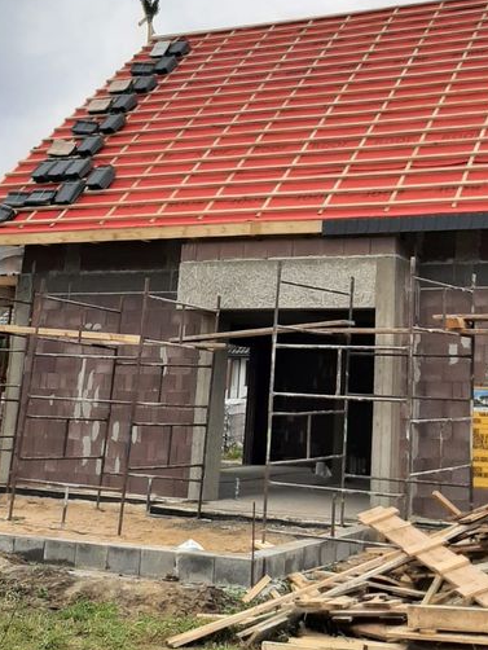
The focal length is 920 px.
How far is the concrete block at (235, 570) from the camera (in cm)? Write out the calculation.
Edge pixels: (210, 579), (255, 579)
Real size ≈ 39.6 cm
Apparent size = 255 − 210 = 45 px
Distance = focal length × real size ÷ apparent size = 920 × 39.6 ÷ 45 = 809.6 cm
